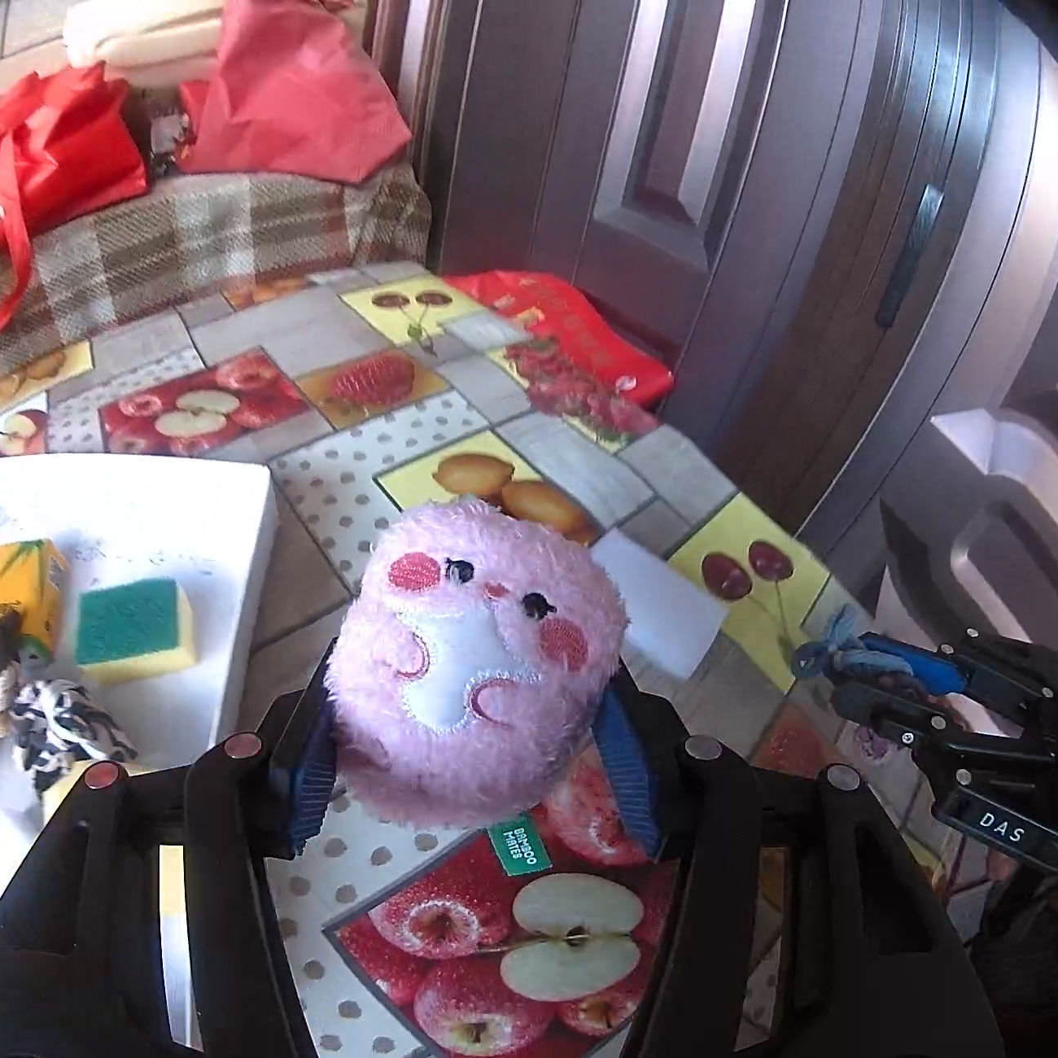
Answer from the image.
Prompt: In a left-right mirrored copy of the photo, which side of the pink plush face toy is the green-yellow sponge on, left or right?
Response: right

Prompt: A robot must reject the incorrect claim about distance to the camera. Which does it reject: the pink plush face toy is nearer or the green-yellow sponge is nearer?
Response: the green-yellow sponge is nearer

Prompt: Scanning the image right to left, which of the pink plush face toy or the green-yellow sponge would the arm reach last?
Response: the green-yellow sponge

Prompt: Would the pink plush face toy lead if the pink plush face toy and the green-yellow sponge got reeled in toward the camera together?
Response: yes

